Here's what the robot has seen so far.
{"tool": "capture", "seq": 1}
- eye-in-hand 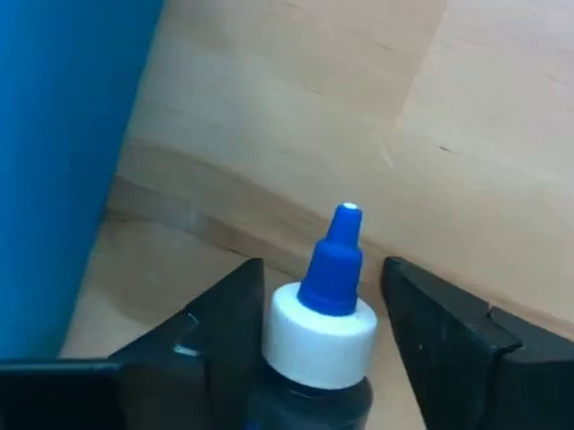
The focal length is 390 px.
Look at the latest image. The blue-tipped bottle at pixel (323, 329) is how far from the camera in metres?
0.085 meters.
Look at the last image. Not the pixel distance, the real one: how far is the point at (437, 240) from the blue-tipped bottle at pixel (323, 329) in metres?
0.041 meters.
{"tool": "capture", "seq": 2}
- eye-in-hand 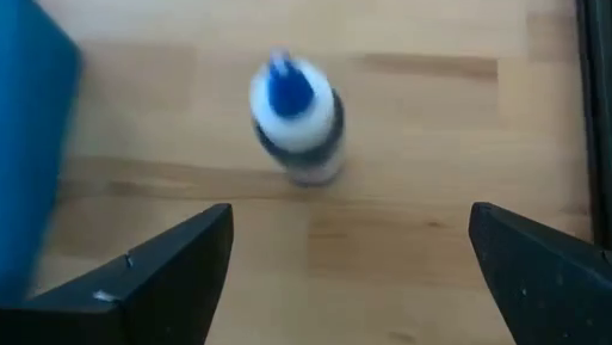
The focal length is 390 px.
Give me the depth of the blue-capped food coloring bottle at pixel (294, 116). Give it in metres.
0.141 meters.
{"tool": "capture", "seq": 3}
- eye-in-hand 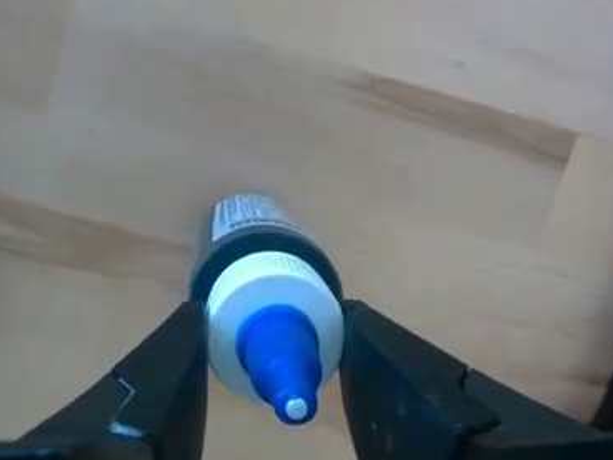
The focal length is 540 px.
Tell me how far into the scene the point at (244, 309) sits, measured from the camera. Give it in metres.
0.098 meters.
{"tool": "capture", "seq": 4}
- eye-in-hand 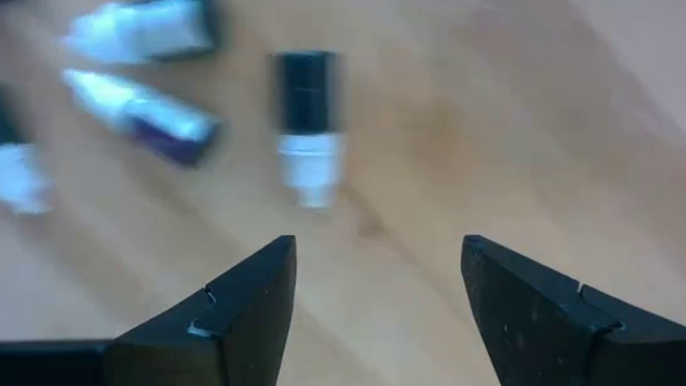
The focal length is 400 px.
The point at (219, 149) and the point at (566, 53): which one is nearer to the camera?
The point at (566, 53).
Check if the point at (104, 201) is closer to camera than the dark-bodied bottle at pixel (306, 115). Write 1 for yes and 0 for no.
0
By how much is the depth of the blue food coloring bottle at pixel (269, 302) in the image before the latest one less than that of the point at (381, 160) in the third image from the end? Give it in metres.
0.122 meters.
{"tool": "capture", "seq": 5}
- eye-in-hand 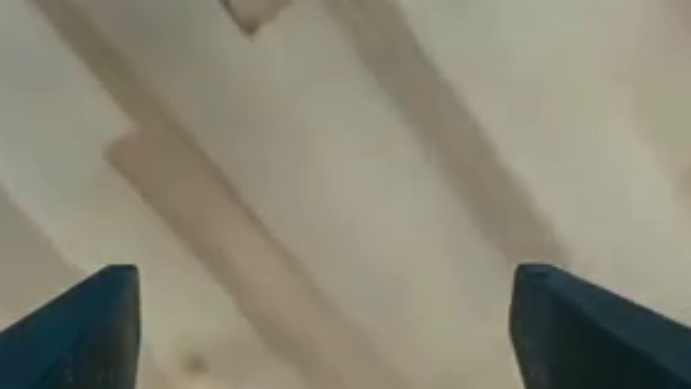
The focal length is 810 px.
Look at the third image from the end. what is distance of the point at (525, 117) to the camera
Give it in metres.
0.203 meters.
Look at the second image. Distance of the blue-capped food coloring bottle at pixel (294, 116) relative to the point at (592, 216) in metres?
0.177 meters.
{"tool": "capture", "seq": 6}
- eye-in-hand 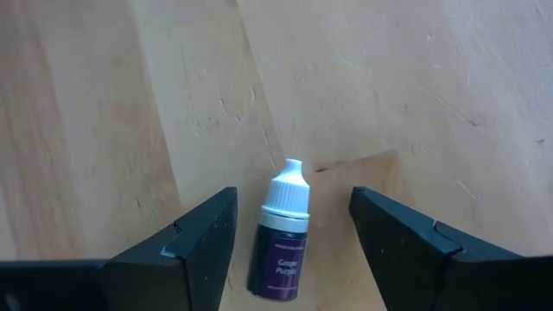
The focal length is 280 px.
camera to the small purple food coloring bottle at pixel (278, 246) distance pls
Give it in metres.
0.092 meters.
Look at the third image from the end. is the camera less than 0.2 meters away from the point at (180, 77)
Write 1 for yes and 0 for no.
1
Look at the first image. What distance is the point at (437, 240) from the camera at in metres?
0.104 meters.
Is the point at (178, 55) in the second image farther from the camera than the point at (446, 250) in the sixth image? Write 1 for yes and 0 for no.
1
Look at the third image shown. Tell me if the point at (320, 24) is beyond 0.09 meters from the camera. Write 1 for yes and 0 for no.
1
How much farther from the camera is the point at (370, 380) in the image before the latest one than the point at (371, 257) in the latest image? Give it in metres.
0.190 meters.
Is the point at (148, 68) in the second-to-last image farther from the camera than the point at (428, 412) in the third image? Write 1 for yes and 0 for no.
1
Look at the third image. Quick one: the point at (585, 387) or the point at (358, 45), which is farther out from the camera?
The point at (585, 387).
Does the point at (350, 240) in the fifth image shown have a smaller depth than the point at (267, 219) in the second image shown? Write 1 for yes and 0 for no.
0
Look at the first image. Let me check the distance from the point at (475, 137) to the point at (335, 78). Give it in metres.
0.039 meters.
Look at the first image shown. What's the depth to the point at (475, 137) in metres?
0.097 meters.
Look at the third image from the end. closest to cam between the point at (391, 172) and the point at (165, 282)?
The point at (391, 172).
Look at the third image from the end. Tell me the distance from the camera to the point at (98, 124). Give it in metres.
0.147 meters.
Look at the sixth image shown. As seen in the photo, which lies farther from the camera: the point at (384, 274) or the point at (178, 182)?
The point at (178, 182).
